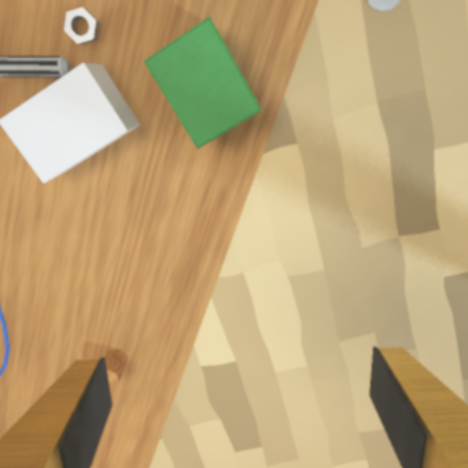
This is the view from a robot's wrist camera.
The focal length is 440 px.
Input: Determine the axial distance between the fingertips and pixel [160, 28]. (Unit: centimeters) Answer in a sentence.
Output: Depth-wise, along the approach, pixel [160, 28] lies in front of the fingers by 22.1 cm.
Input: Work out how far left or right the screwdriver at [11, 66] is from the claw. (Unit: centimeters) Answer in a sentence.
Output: The left/right gap between the gripper fingers and the screwdriver at [11, 66] measures 15.0 cm left.
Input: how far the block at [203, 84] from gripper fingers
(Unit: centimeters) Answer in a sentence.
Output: Measured at the fingertips, my distance to the block at [203, 84] is 17.5 cm.
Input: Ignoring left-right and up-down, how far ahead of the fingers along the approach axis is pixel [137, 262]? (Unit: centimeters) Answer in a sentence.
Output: Pixel [137, 262] lies ahead of the gripper tips, along the gripper axis, by 22.4 cm.
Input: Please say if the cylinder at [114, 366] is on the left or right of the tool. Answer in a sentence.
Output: The side of the gripper that the cylinder at [114, 366] is on is the left.
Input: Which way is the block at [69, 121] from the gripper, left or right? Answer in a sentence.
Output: To line up with the block at [69, 121], the gripper must shift left.
